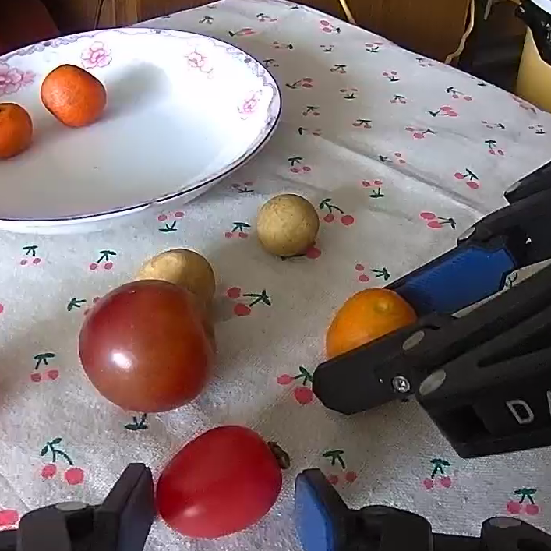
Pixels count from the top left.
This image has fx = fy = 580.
Suppose I mirror this picture across its horizontal axis. Would the big dark tomato at column 146, row 346 then appear on the left or right?
[a] left
[b] right
-> [a] left
Which way, right or left, is the correct direction to pan the camera to centre the big dark tomato at column 146, row 346?
[a] right
[b] left
-> [b] left
